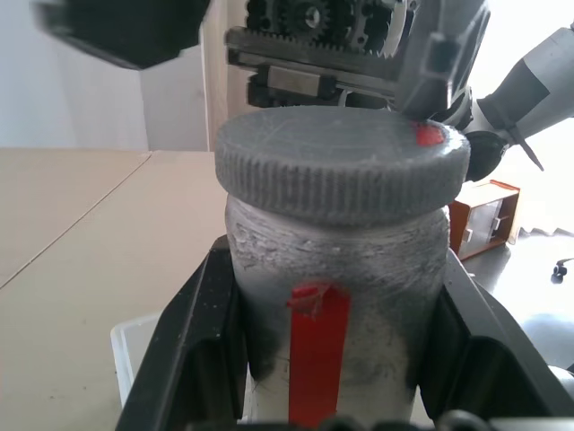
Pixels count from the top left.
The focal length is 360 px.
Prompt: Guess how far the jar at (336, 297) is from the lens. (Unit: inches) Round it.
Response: 2 inches

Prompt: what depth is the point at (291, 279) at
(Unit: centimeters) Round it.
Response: 6 centimeters

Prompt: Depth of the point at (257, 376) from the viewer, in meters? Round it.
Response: 0.07 meters

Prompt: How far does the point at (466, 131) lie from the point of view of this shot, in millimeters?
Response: 307 millimeters

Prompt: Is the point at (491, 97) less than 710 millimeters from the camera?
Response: Yes

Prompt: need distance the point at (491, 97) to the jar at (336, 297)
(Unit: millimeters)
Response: 332 millimeters

